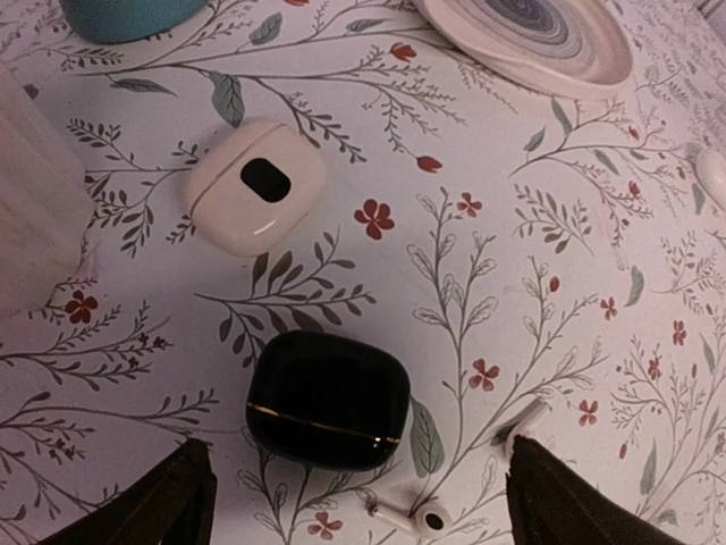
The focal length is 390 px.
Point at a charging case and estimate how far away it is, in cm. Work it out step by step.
Pixel: (327, 401)
Opposite edges: (250, 382), (406, 421)
Size in the image = sqrt((406 - 250)**2 + (421 - 382)**2) = 161 px
Real size ~ 5.2 cm
Depth = focal length * real size / size in the image = 390 * 5.2 / 161 = 12.6 cm
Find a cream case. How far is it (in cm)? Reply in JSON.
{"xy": [255, 187], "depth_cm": 13.0}
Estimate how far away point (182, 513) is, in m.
0.076
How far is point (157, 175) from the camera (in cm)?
14.9
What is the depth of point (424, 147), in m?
0.175
